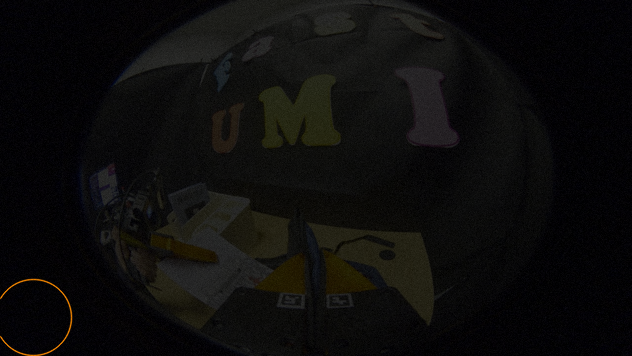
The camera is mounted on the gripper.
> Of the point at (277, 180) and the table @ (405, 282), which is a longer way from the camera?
point at (277, 180)
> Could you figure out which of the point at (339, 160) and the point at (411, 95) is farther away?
point at (339, 160)
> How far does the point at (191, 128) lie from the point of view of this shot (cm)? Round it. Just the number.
93
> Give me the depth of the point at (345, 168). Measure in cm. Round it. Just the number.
51
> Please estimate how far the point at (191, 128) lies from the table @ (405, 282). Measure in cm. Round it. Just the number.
163
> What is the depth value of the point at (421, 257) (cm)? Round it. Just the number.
39
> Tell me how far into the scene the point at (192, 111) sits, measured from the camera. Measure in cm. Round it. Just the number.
88
